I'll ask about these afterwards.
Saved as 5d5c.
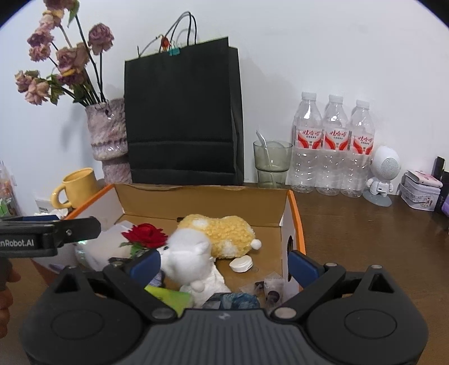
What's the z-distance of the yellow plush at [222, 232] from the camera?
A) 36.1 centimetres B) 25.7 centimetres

B)

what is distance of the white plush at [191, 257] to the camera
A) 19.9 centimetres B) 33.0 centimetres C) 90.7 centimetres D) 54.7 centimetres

A)

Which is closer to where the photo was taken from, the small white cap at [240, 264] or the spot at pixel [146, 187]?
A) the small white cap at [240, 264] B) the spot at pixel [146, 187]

A)

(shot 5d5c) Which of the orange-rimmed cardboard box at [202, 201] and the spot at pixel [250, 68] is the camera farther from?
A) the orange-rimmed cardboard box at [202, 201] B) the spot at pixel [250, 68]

B)

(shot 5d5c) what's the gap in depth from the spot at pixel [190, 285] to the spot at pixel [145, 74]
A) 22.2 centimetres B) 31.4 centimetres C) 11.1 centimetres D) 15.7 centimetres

D)

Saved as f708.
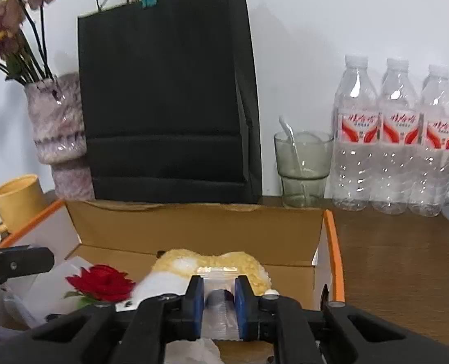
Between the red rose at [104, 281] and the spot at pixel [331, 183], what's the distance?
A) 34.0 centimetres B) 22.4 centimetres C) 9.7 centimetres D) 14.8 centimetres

A)

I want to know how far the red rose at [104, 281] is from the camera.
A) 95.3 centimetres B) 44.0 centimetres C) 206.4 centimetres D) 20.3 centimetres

D)

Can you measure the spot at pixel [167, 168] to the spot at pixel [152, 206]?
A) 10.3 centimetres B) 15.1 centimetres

A)

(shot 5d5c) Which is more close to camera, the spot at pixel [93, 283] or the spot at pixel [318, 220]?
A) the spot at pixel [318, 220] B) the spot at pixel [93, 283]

B)

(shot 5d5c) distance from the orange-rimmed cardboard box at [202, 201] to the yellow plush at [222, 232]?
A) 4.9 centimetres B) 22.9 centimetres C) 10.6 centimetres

C)

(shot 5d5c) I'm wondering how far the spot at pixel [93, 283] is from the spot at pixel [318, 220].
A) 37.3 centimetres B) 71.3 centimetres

A)

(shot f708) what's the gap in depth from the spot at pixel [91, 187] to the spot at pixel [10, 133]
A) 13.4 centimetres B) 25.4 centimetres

A)

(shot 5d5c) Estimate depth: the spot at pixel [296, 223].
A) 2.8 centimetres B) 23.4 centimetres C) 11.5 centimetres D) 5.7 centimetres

B)

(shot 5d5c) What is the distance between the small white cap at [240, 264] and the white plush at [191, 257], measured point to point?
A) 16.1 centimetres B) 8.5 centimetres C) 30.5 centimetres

B)

